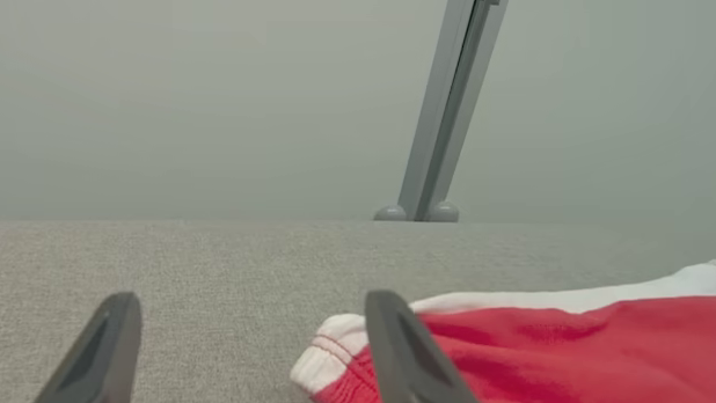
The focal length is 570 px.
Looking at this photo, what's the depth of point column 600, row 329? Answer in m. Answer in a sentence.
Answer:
The distance between the lens and point column 600, row 329 is 0.247 m.
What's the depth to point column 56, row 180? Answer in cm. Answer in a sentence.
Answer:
From the viewpoint of this photo, point column 56, row 180 is 57.5 cm away.
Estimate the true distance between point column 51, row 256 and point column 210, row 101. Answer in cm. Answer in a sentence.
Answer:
A straight line from point column 51, row 256 to point column 210, row 101 would be 34.1 cm long.
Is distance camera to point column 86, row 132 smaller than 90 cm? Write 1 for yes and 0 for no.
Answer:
1
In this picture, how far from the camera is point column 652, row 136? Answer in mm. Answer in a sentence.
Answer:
The z-distance from the camera to point column 652, row 136 is 777 mm.
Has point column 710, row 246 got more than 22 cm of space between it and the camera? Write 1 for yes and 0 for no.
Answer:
1
